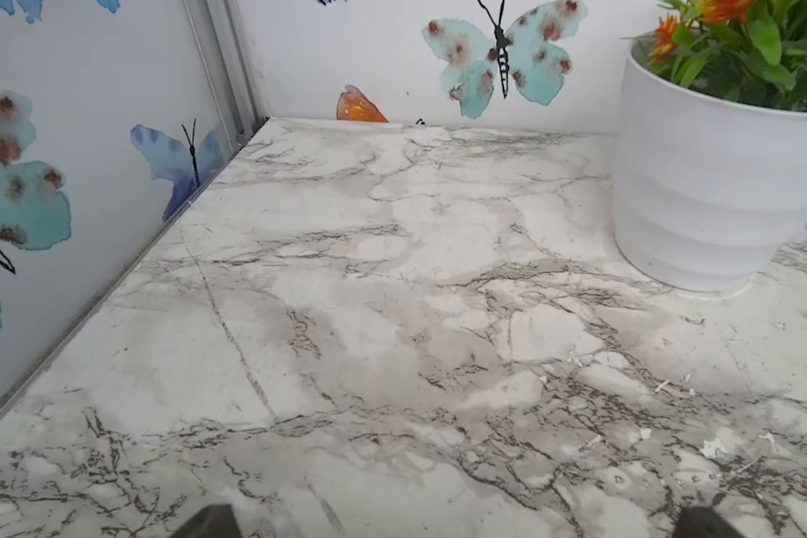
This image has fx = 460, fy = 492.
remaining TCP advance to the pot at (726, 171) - 15.3 centimeters
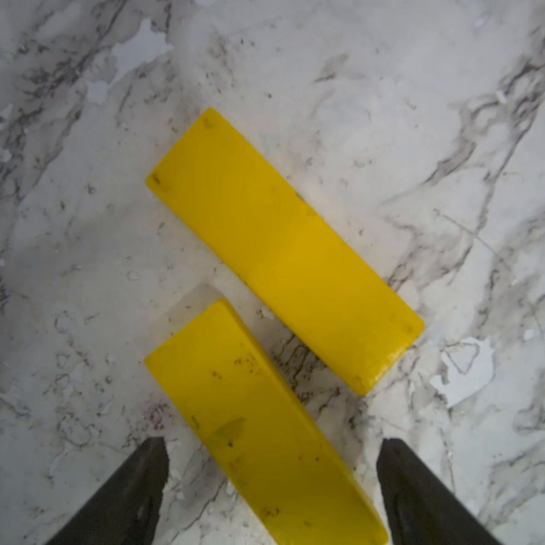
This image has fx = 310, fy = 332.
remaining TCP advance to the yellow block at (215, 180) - 3.1 centimeters
